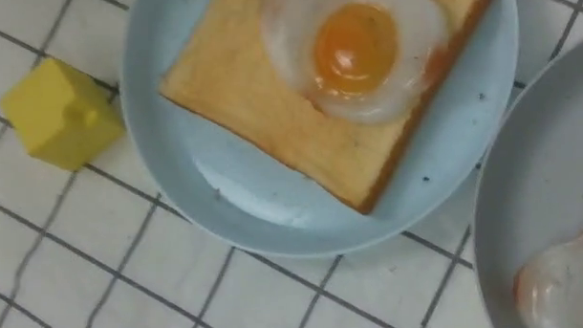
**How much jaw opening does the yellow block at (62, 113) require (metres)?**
0.051

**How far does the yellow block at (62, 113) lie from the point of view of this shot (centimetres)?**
40.7

